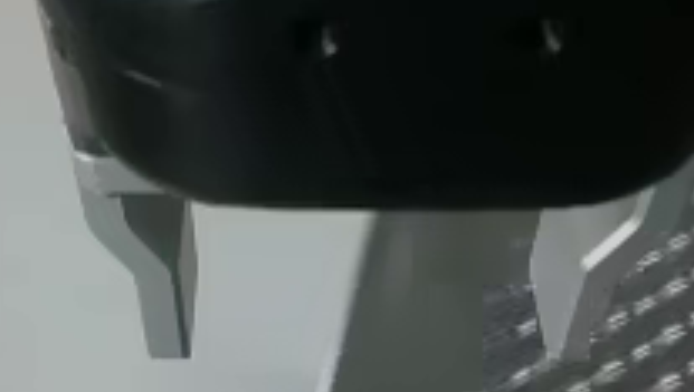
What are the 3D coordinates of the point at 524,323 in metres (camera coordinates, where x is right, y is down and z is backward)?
(0.064, 0.046, -0.365)

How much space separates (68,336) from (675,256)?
0.224m

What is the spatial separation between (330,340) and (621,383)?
10.2cm

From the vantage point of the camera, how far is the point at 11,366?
1.128 feet

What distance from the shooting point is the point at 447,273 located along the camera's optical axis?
37.6cm

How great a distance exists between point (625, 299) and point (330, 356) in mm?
110

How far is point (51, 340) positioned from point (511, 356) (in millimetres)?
162

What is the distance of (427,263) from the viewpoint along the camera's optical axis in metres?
0.378

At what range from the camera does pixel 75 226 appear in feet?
1.250

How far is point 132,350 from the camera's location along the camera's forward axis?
35.1 cm

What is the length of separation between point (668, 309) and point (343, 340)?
119mm

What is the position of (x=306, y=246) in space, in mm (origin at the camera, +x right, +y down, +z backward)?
(-15, 19, -381)

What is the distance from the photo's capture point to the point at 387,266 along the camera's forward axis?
1.234 feet

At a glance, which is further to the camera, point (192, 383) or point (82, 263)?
point (82, 263)

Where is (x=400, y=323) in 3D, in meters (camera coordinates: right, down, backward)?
(0.019, 0.045, -0.362)

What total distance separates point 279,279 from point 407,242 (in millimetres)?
50

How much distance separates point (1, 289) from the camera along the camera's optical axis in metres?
0.362

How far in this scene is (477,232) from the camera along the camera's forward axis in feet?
1.272

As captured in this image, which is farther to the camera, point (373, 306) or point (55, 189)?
point (55, 189)

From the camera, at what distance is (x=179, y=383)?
0.344m
